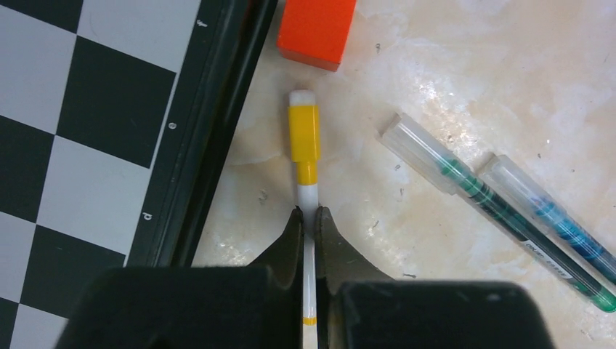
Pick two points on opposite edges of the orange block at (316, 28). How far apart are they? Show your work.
Real size ≈ 2.5 cm
Opposite edges: (281, 21), (347, 36)
Size in the image = √((347 − 281)² + (36 − 21)²) = 68 px
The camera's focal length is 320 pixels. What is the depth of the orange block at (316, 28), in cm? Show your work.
Depth = focal length × real size / size in the image = 320 × 2.5 / 68 = 11.8 cm
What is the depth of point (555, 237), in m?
0.149
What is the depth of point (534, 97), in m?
0.140
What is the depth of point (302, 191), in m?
0.141
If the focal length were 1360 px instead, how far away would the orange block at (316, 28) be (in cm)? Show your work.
Depth = focal length × real size / size in the image = 1360 × 2.5 / 68 = 50.0 cm
